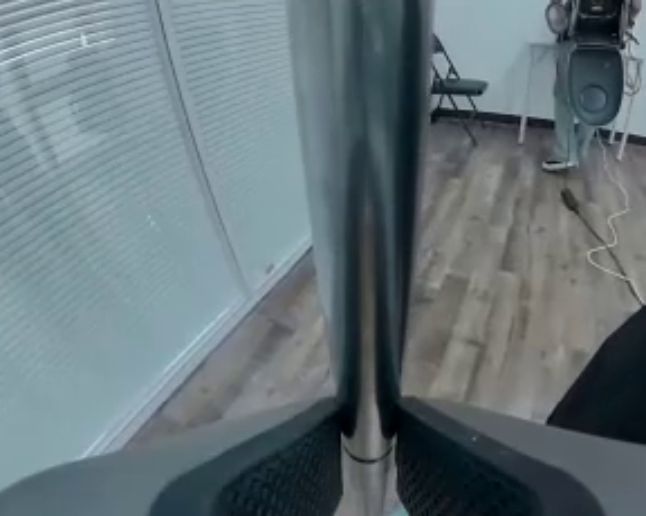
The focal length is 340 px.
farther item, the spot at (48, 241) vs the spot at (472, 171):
spot at (472, 171)
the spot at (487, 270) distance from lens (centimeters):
120.1
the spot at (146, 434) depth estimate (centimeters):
86.8
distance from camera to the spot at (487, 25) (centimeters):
195.2
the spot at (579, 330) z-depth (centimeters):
90.7
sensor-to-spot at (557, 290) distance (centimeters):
105.3
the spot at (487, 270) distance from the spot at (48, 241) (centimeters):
134.4
